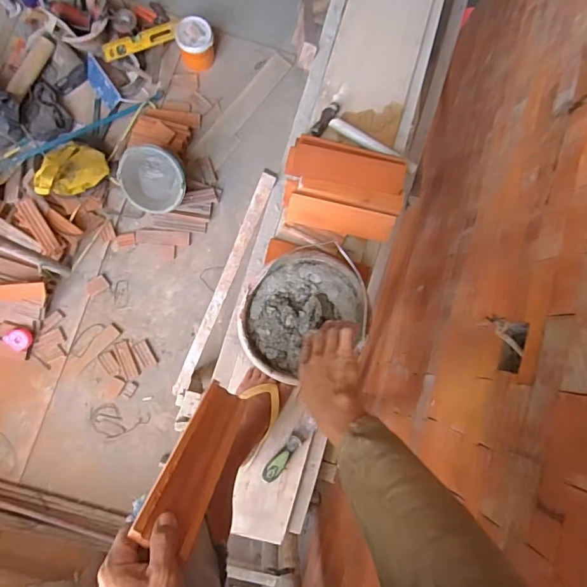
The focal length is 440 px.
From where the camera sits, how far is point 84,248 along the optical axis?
188.2 centimetres

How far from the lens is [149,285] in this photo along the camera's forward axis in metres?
1.900

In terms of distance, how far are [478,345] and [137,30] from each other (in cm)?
192.4

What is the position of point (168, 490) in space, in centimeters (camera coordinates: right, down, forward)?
(-13.2, 20.7, 45.9)

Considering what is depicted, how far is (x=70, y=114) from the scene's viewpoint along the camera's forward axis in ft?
6.327

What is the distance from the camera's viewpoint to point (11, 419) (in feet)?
5.964

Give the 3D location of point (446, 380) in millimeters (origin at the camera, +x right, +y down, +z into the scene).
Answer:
(367, 208, 1050)

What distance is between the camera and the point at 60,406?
184.3 cm

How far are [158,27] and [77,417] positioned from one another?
1712 mm

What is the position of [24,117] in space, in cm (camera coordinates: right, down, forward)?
(-114.5, -74.8, 186.0)

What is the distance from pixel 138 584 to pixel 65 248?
1713 mm

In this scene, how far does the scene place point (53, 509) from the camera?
1.813 metres

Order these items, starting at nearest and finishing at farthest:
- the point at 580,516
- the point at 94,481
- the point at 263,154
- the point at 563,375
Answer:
the point at 580,516 → the point at 563,375 → the point at 94,481 → the point at 263,154

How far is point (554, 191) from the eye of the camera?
2.723 feet

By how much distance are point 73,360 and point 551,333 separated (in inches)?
70.67

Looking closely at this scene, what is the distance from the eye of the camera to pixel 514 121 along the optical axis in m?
1.102

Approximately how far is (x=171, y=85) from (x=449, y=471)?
75.06 inches

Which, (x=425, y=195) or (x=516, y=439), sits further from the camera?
(x=425, y=195)

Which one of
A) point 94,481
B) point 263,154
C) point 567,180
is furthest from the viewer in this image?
point 263,154

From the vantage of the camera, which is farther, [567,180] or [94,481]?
[94,481]

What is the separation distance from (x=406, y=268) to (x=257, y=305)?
0.939 meters

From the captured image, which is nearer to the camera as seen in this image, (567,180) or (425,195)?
(567,180)

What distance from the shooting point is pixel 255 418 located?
858 mm
